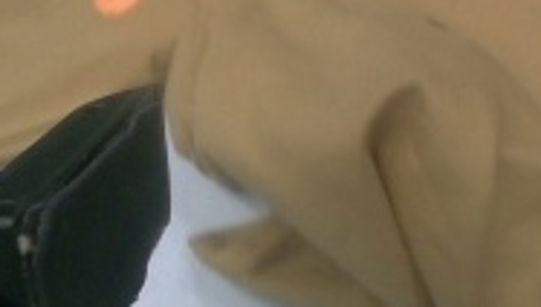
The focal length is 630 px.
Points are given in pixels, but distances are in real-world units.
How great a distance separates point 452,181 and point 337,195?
1.18 inches

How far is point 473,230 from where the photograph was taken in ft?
0.465

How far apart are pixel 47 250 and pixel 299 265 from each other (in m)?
0.144

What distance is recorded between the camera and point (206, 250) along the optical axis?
0.214 m

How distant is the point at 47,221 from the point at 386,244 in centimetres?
10.2

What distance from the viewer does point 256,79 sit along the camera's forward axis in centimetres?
19.6

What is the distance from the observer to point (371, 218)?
155 millimetres

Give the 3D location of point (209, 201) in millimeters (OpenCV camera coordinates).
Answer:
(-21, 16, 232)

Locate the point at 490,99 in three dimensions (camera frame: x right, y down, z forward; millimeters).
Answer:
(58, -14, 158)

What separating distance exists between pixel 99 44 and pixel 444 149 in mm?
186

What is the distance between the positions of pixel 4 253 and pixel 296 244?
0.145m

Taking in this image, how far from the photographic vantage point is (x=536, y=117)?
0.165 metres

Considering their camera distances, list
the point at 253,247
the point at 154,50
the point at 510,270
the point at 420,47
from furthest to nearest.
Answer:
the point at 154,50 > the point at 253,247 > the point at 420,47 > the point at 510,270

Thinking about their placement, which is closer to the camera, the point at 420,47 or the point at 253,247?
the point at 420,47

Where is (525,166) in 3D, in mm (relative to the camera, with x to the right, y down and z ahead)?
(64, 4, 151)

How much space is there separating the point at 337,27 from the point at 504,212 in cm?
7.3

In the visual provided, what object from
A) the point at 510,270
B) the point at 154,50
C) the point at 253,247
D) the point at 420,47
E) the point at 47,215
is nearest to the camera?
the point at 47,215

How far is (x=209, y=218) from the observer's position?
22.8 cm

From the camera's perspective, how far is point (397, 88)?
0.164 meters

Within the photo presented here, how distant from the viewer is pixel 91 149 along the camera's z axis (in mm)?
76

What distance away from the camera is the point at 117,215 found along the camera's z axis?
0.261 ft
